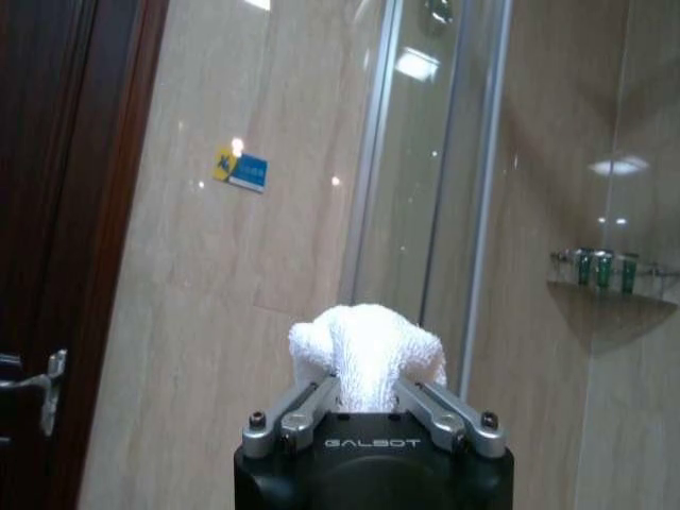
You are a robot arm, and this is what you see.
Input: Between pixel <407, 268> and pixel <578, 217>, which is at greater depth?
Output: pixel <578, 217>
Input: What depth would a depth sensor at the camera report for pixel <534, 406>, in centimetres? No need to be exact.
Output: 105 cm
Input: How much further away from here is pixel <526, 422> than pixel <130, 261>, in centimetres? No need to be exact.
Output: 26 cm
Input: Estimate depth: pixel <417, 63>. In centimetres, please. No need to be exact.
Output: 96 cm
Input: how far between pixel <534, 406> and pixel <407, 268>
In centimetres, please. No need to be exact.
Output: 53 cm
